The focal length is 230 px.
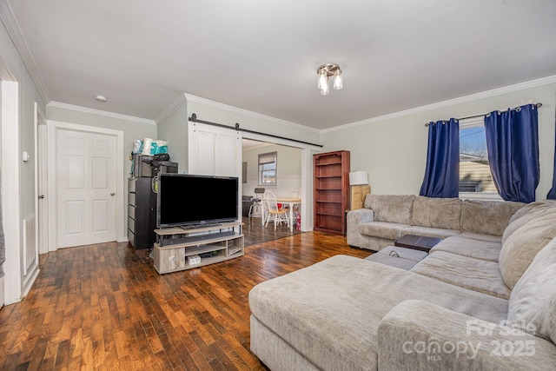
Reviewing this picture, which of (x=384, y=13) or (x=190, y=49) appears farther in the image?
(x=190, y=49)

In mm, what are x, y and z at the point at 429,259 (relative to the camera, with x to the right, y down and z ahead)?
(1305, 636, 1975)

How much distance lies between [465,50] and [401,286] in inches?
97.6

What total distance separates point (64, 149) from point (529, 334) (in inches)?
216

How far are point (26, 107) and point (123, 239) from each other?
2.63 m

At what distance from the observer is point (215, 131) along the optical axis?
144 inches

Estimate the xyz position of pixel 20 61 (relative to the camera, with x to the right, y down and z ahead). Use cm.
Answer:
(-257, -124, 229)

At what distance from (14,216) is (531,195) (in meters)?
5.79

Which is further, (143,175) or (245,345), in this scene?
(143,175)

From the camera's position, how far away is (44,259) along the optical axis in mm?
3266

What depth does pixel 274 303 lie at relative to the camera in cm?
122

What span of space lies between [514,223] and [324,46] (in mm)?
2460

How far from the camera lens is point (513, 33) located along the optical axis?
81.0 inches

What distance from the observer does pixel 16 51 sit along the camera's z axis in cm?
215

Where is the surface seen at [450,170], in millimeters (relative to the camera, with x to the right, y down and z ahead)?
(2760, -236, 3672)

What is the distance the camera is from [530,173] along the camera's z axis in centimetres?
299

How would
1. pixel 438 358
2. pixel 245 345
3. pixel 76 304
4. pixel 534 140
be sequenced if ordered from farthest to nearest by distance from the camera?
pixel 534 140, pixel 76 304, pixel 245 345, pixel 438 358

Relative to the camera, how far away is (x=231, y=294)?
7.42 ft

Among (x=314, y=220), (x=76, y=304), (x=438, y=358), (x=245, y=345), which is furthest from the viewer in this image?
(x=314, y=220)

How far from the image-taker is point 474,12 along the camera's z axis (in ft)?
5.95

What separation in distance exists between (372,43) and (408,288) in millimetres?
2147

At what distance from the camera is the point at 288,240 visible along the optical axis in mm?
4480
